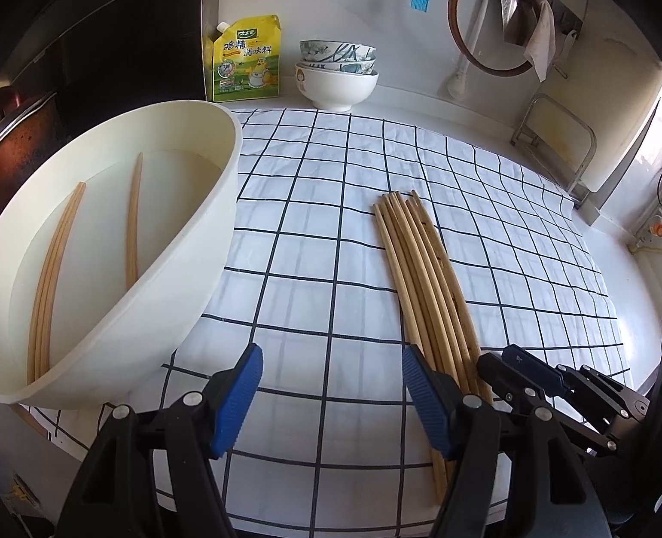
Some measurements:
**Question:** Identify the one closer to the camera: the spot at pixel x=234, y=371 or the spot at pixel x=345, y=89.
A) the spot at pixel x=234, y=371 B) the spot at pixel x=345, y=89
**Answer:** A

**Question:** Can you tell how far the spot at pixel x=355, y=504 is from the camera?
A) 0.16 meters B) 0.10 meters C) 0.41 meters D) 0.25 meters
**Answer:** B

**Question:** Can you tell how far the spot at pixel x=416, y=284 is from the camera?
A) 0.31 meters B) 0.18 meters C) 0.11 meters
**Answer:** B

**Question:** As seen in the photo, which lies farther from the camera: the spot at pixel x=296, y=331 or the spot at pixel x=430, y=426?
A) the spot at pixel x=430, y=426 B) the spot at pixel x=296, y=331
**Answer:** B

